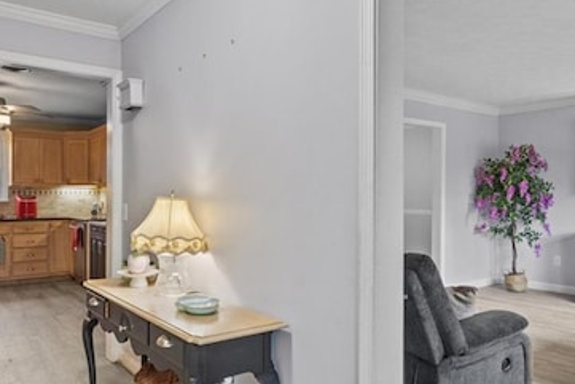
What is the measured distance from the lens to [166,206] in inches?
98.3

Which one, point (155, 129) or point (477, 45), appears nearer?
point (155, 129)

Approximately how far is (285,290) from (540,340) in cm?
309

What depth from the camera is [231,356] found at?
1.87 meters

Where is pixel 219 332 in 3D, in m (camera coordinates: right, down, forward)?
(-0.25, 0.52, 1.83)

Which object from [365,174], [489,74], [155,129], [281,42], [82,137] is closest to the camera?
[365,174]

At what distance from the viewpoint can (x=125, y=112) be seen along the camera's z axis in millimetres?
3572

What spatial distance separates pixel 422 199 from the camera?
6.71 metres

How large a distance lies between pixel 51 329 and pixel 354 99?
155 inches

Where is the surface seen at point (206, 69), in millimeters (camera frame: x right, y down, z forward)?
(-422, -631, 2592)

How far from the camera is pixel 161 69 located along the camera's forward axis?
3061mm

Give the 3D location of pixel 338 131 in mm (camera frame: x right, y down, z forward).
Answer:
(175, -210, 1772)

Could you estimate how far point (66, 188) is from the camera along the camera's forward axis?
7980mm

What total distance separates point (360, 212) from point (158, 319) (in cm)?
94

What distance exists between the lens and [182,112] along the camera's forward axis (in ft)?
9.26

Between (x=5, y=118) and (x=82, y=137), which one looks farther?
(x=82, y=137)

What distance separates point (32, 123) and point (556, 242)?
24.7ft

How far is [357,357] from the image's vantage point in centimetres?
167

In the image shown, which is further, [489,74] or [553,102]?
[553,102]

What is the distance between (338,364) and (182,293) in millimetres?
1000

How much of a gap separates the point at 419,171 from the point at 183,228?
4.90m

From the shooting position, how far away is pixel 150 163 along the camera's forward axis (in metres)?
3.22

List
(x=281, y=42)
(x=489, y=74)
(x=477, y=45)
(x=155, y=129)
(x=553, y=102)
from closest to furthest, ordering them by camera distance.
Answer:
(x=281, y=42) → (x=155, y=129) → (x=477, y=45) → (x=489, y=74) → (x=553, y=102)
